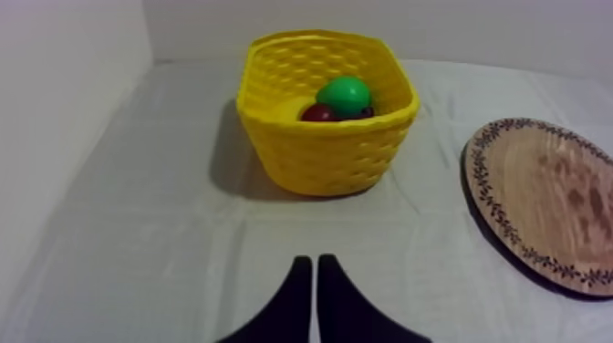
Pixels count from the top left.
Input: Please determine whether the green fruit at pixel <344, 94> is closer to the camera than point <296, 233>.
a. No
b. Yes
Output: a
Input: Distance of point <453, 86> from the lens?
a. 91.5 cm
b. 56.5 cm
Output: b
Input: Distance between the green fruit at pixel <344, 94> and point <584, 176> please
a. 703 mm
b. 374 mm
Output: b
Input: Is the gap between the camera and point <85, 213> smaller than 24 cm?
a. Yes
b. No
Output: b
